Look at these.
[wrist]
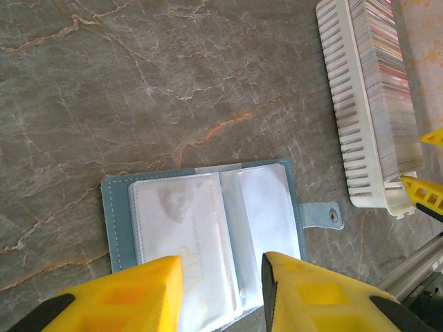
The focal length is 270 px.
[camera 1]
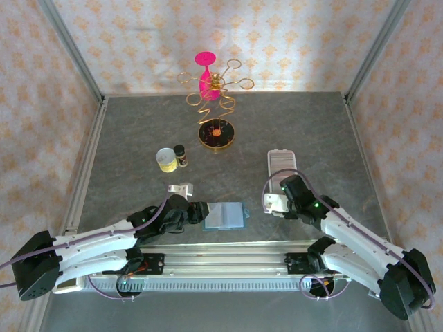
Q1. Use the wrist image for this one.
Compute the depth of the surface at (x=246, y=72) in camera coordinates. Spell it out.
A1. two hundred thirty-two millimetres

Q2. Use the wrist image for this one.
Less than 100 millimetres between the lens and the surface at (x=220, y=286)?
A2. no

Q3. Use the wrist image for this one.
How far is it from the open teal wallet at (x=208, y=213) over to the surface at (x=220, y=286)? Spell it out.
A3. forty-five millimetres

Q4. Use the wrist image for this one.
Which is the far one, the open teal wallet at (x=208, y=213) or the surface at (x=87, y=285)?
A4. the open teal wallet at (x=208, y=213)

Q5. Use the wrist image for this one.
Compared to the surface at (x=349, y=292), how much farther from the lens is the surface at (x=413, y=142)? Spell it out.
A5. two hundred thirty-two millimetres

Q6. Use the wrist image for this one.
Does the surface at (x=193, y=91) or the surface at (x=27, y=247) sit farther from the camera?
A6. the surface at (x=193, y=91)

